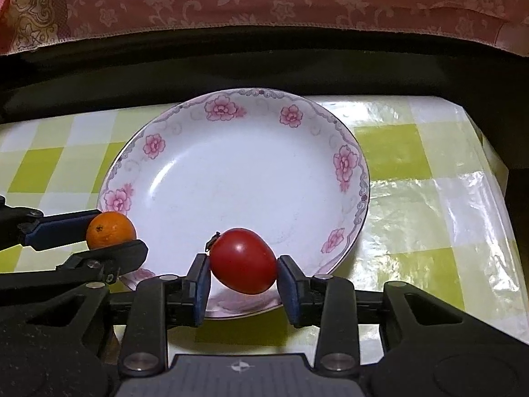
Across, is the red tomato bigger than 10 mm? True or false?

True

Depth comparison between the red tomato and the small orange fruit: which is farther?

small orange fruit

